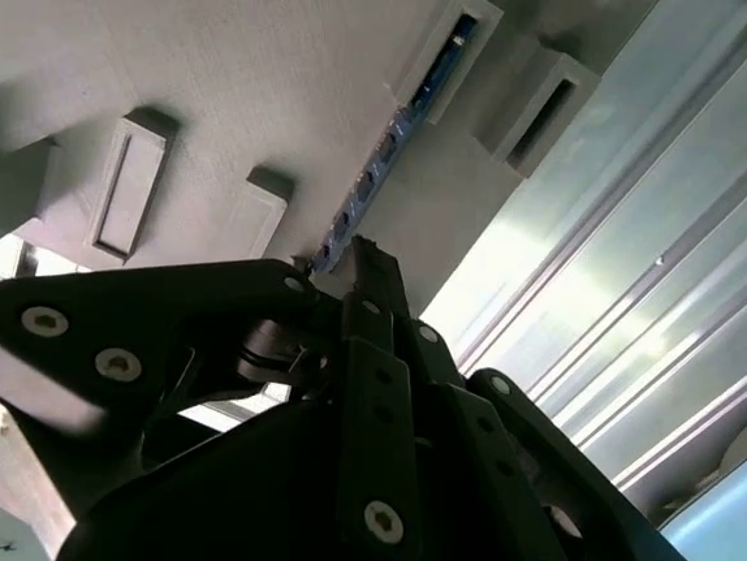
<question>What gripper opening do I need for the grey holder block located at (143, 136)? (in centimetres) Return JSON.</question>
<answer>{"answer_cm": 1.8}</answer>
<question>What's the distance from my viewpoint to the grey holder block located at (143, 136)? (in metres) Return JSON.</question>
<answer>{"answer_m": 0.177}</answer>
